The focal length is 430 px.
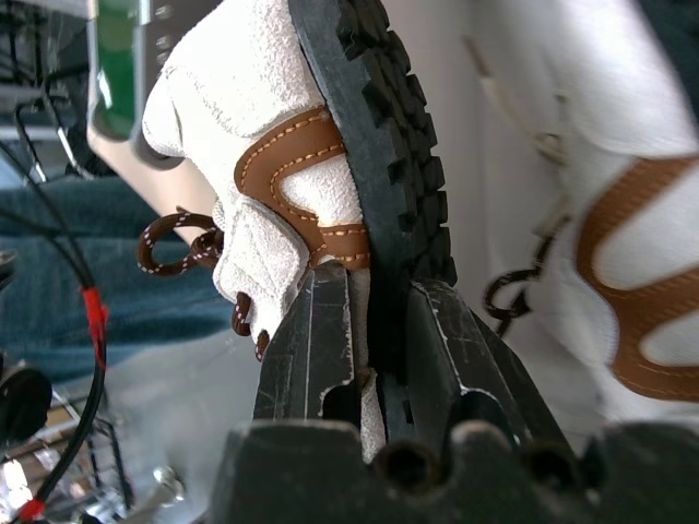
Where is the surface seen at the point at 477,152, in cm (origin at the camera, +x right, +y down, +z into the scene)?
(5.7, -4.8, 18.9)

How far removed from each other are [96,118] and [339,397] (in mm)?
357

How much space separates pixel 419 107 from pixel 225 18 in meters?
0.05

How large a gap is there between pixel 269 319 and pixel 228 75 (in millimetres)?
63

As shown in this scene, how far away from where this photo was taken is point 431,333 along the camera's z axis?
0.07m

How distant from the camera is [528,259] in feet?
0.58

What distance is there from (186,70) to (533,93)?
12.9 cm

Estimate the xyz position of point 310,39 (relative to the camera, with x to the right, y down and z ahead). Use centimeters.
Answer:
(-0.8, -4.5, 8.6)

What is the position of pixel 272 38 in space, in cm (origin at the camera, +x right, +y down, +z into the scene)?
(-1.6, -4.7, 8.9)

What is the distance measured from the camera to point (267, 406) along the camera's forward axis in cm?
6.1

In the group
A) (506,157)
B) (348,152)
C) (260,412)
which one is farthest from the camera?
(506,157)

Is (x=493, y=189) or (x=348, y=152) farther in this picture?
(x=493, y=189)

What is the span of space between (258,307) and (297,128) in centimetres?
5.3

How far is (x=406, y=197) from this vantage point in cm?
8.9

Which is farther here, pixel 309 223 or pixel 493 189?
pixel 493 189

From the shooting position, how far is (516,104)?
0.17 meters

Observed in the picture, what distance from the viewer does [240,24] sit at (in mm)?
91

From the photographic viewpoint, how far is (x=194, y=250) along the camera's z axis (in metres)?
0.15

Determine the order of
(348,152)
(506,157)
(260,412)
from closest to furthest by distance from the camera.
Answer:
(260,412), (348,152), (506,157)

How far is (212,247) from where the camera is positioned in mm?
150

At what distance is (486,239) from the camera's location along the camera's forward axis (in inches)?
7.50

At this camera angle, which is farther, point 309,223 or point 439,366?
point 309,223

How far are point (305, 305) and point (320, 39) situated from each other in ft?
0.17
